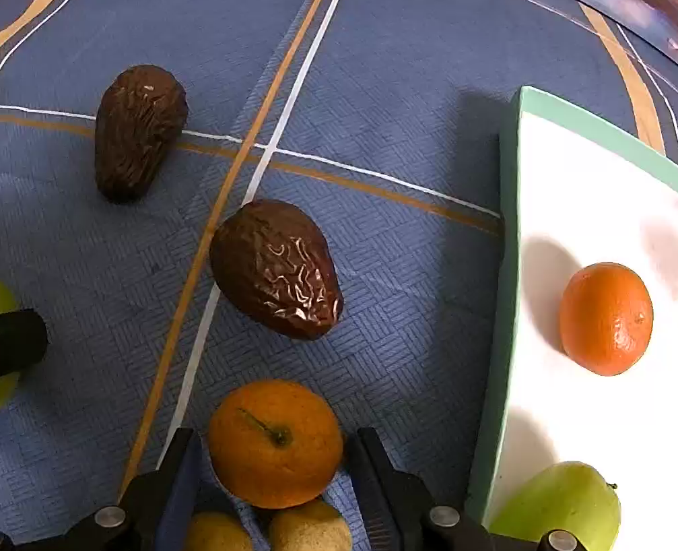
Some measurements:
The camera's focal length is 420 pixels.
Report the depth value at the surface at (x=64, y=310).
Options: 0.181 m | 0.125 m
0.125 m
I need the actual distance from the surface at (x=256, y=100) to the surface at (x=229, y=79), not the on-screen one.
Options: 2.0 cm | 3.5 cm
2.0 cm
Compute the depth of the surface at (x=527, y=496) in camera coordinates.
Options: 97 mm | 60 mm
97 mm
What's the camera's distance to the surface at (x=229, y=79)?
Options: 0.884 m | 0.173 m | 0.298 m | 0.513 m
0.173 m
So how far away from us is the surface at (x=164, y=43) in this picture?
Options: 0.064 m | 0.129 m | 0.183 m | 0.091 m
0.183 m
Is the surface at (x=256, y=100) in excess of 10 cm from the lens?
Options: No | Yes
Yes
